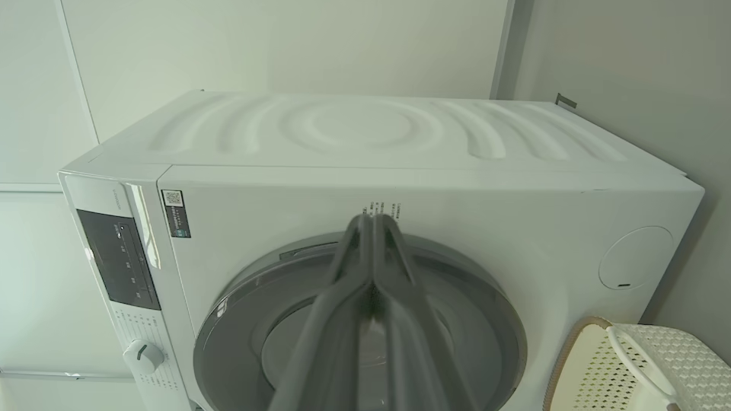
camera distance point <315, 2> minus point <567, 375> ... 12.7 inches.
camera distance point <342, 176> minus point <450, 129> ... -5.6 inches.
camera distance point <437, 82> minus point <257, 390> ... 17.1 inches.
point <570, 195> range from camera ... 16.8 inches.
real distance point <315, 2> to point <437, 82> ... 14.4 inches.
